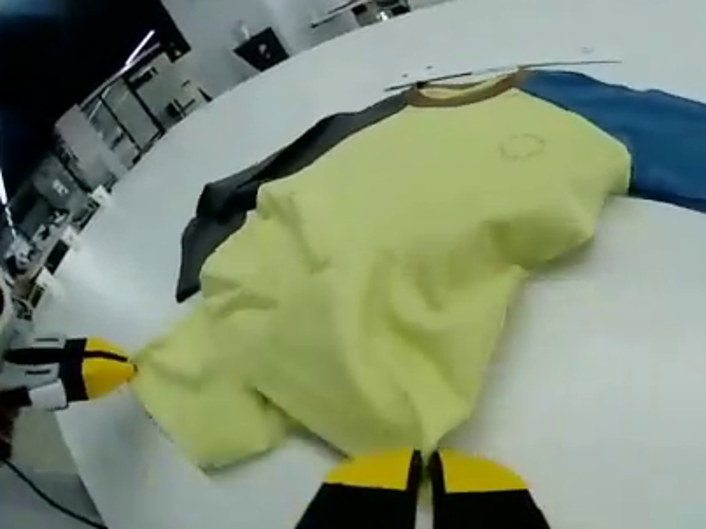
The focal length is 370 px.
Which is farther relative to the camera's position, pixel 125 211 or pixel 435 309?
pixel 125 211

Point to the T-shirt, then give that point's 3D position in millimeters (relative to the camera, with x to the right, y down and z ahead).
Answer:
(398, 260), at (22, -2, 179)

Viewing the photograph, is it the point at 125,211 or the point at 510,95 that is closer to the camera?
the point at 510,95

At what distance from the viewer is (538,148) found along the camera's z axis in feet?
0.76

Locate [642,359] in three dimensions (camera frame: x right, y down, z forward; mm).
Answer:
(119, 40, 116)

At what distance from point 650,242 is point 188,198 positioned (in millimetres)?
618

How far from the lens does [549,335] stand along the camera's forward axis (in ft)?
0.48

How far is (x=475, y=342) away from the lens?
0.14 meters

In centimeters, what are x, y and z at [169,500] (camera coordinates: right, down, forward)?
(-13.5, 15.6, 19.4)

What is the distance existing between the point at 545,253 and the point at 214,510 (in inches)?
9.36

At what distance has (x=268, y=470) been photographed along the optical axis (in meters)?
0.17

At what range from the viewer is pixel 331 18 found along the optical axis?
8.480 ft

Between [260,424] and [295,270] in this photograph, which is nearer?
[260,424]

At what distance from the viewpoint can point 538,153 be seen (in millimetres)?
226

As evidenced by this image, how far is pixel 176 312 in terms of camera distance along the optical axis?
339 millimetres

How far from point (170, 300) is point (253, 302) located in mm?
162

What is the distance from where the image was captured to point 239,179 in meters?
0.41

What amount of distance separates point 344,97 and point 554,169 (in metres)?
0.40
